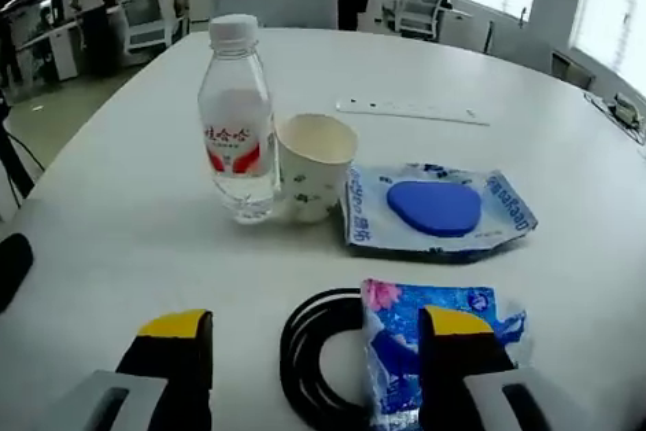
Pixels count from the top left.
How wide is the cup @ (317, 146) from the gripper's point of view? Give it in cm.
~5.2 centimetres
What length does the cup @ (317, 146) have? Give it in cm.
~9.4 centimetres
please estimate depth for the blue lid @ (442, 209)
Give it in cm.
~27.0 centimetres
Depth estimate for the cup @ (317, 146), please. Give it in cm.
~25.1 centimetres
